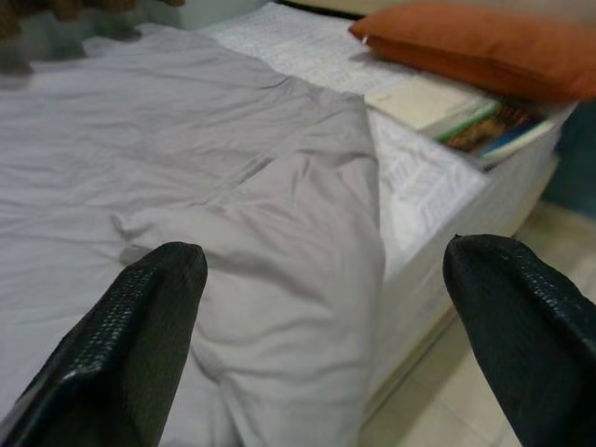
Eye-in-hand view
[request] Which is more close to camera, the spot at pixel (154, 167) or the spot at pixel (23, 244)?
[1] the spot at pixel (23, 244)
[2] the spot at pixel (154, 167)
[reply] 1
[request] Which is more close to camera, the spot at pixel (418, 185) or the spot at pixel (380, 407)?
[1] the spot at pixel (418, 185)
[2] the spot at pixel (380, 407)
[reply] 1
[request] Which is more close to camera, the spot at pixel (127, 240) or the spot at pixel (240, 359)?
[1] the spot at pixel (240, 359)
[2] the spot at pixel (127, 240)
[reply] 1
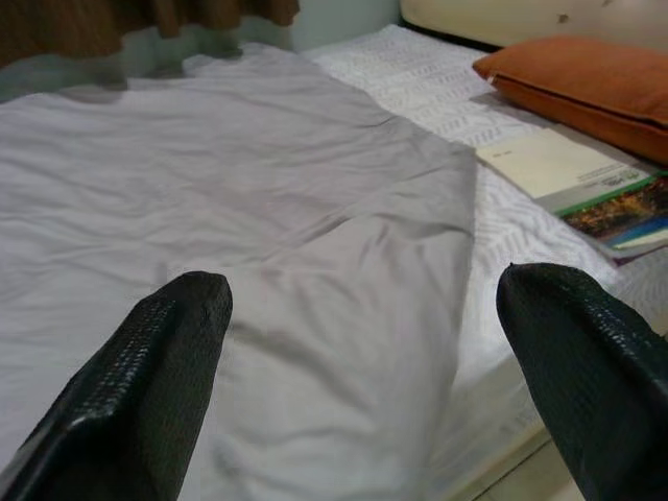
[request] Which is more close to camera, the spot at pixel (408, 474) or the spot at pixel (579, 278)?
[1] the spot at pixel (579, 278)
[2] the spot at pixel (408, 474)
[reply] 1
[request] Which is more close to camera, the spot at pixel (207, 47) or the spot at pixel (381, 215)?
[1] the spot at pixel (381, 215)
[2] the spot at pixel (207, 47)
[reply] 1
[request] Which is more close to camera, the spot at pixel (190, 430) or the spot at pixel (318, 283)?
[1] the spot at pixel (190, 430)
[2] the spot at pixel (318, 283)
[reply] 1
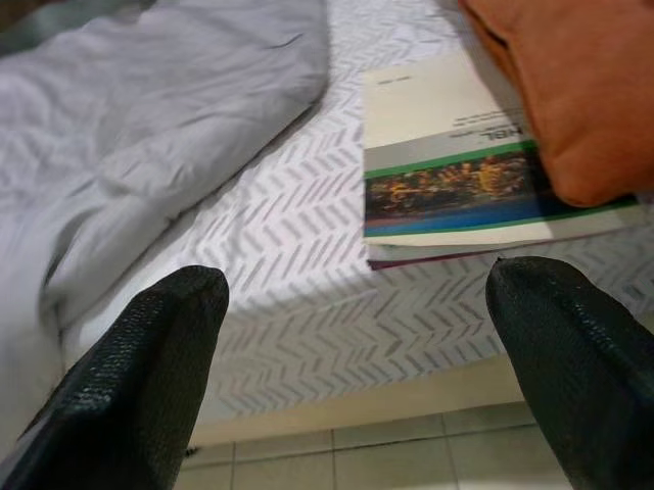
[request] Which is more close to camera, the spot at pixel (421, 86) or the spot at pixel (35, 312)?
[1] the spot at pixel (35, 312)
[2] the spot at pixel (421, 86)
[reply] 1
[request] Which is more close to camera, the spot at pixel (637, 289) or the spot at pixel (57, 90)?
[1] the spot at pixel (637, 289)
[2] the spot at pixel (57, 90)
[reply] 1
[request] Which is more close to camera, the spot at pixel (144, 296) or the spot at pixel (472, 272)?
[1] the spot at pixel (144, 296)
[2] the spot at pixel (472, 272)
[reply] 1
